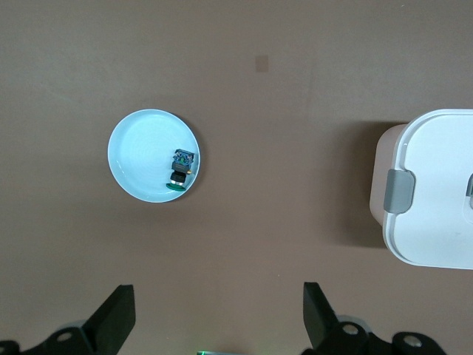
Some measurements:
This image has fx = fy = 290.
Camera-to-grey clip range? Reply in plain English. Around 41.3 cm.
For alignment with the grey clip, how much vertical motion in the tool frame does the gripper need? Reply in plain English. 2.4 cm up.
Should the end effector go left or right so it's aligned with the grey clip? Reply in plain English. Hmm, right.
